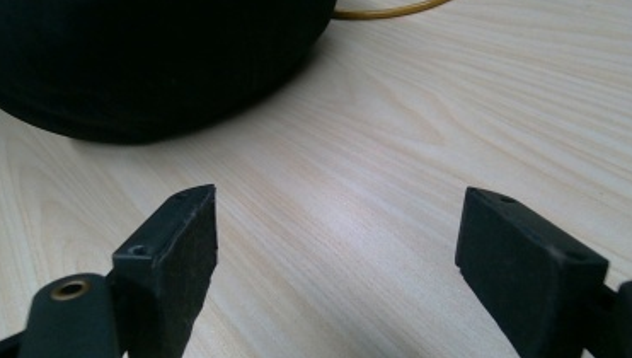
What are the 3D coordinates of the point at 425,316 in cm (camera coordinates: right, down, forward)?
(4.1, 5.2, 14.1)

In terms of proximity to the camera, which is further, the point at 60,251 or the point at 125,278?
the point at 60,251

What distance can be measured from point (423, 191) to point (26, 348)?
0.157m

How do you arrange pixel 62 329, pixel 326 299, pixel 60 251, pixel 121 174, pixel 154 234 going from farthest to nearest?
1. pixel 121 174
2. pixel 60 251
3. pixel 326 299
4. pixel 154 234
5. pixel 62 329

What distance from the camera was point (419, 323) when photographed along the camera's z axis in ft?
0.460

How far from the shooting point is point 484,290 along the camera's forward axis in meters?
0.089

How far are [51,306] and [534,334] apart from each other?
0.086 metres

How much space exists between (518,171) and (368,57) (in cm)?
11.8

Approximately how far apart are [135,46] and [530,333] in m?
0.175

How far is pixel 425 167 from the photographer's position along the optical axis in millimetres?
184

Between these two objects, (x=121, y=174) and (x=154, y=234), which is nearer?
(x=154, y=234)

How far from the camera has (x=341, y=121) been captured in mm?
210

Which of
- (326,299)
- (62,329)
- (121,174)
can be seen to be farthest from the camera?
(121,174)

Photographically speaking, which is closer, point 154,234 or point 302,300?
point 154,234

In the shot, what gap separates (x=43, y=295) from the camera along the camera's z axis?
59mm

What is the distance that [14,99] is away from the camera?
17.7 cm

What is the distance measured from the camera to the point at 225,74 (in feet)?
0.633

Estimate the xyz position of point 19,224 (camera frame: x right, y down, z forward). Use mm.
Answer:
(-165, 25, 198)

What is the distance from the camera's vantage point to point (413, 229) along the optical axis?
16.5 centimetres

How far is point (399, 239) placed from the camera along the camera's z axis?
0.532 feet

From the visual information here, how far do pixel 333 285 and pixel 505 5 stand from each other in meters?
0.225

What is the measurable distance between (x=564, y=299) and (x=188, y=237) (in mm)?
73

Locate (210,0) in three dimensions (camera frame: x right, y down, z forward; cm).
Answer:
(-4.8, -8.1, 16.5)
